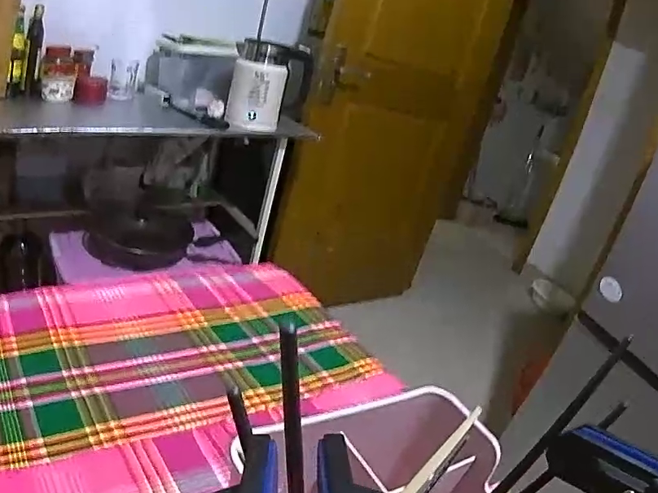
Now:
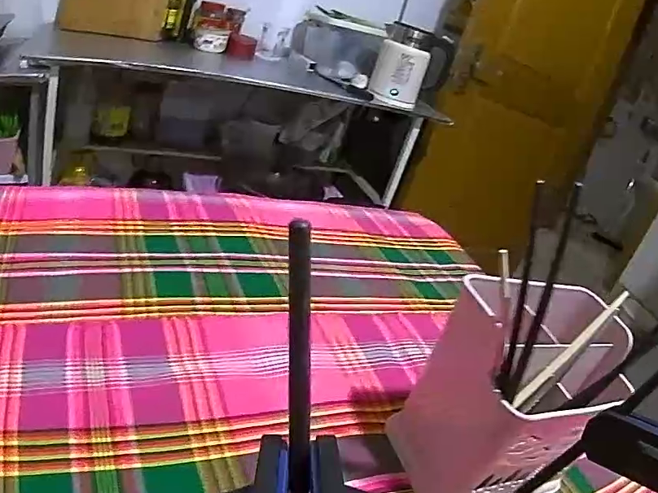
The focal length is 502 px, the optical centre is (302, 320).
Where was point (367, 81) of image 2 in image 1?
[223, 108]
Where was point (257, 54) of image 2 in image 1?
[109, 94]
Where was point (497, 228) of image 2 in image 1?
[388, 234]
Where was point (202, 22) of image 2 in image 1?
[48, 69]
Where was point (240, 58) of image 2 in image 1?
[91, 102]
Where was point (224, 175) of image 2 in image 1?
[90, 229]
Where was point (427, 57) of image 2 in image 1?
[283, 72]
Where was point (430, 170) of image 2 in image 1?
[305, 187]
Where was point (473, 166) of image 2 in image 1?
[352, 176]
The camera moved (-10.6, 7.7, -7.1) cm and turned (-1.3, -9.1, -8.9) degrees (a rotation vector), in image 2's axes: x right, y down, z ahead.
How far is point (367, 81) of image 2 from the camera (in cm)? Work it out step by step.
In image 1: (223, 108)
Lens distortion: too large to triangulate
Depth ≈ 133.8 cm
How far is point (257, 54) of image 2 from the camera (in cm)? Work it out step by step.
In image 1: (109, 94)
Lens distortion: too large to triangulate
Depth ≈ 142.1 cm
